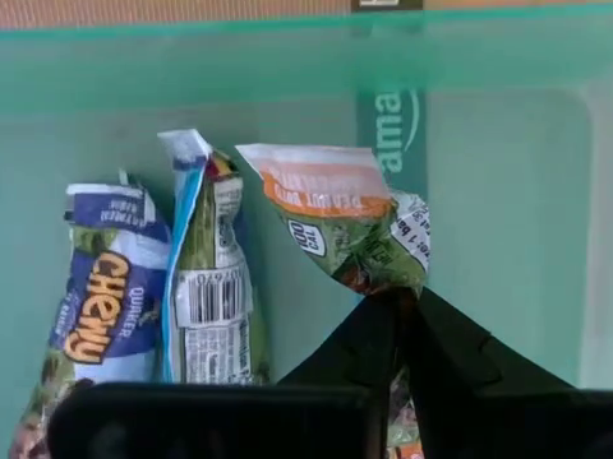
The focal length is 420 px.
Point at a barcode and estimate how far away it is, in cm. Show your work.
Pixel: (215, 288)
Endpoints: (189, 299), (242, 295)
Span in the image = √((242 − 189)² + (299 − 295)²) = 53 px
Actual span ≈ 1.5 cm
Depth = focal length × actual span / span in the image = 420 × 1.5 / 53 = 11.9 cm
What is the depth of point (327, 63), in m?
0.14
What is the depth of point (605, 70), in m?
0.15
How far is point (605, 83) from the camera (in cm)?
15.1
